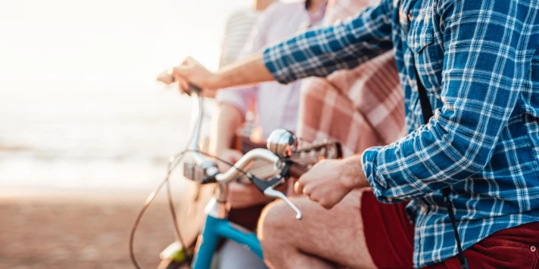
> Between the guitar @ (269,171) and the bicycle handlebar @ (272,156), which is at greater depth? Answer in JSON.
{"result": "guitar"}
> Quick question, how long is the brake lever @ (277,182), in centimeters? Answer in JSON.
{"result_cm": 13}
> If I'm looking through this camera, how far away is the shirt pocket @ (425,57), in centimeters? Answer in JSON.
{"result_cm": 122}
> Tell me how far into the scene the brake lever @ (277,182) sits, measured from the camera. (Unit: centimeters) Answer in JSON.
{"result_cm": 135}
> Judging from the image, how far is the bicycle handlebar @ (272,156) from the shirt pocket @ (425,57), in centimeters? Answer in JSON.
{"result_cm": 33}
